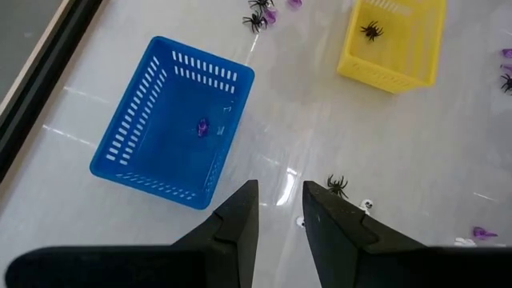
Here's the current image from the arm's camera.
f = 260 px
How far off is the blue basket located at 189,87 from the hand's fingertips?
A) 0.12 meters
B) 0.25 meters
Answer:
B
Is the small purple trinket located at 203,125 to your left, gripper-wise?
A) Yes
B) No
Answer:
A
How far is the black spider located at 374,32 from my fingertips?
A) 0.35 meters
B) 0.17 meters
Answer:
A
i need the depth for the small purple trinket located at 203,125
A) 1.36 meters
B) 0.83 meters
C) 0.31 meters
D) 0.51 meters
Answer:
C
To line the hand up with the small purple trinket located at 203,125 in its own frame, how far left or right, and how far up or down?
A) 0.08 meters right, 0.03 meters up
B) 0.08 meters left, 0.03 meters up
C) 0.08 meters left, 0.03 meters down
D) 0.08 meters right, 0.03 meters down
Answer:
C
